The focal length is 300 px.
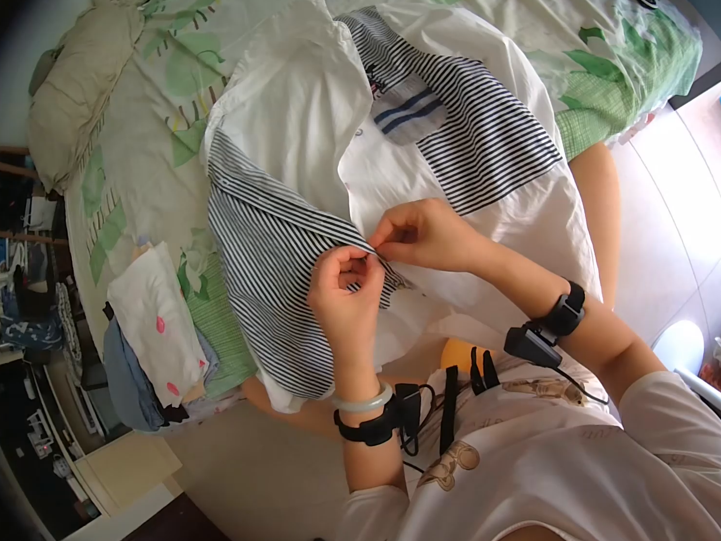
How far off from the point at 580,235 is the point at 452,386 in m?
0.333

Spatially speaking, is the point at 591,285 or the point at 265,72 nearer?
the point at 591,285

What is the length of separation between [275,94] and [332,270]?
11.24 inches

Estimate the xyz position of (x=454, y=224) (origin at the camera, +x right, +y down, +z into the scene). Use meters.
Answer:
(0.088, -0.044, 0.269)

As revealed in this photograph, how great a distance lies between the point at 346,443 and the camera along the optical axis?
0.313 meters

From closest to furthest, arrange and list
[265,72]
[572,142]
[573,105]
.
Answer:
[573,105], [572,142], [265,72]

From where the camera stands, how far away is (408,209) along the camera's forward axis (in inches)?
11.11

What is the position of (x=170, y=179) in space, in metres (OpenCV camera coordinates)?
(-0.365, -0.168, 0.462)

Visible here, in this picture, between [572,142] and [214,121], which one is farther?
[214,121]

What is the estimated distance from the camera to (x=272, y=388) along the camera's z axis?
365mm

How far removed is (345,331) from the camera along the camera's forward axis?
283mm

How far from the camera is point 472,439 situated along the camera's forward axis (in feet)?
1.011

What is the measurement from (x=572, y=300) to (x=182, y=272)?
57.5cm

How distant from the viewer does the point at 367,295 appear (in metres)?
0.293

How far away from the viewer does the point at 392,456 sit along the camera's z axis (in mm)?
314

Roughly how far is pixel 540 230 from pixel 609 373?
0.631 feet

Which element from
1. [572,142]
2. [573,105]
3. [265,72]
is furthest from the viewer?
[265,72]

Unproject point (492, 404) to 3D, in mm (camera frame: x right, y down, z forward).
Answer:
(182, 191, 359)

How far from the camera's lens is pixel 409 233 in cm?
33.3

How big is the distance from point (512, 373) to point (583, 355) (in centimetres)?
15.7

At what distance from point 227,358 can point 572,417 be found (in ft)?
1.709

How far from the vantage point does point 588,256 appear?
278mm
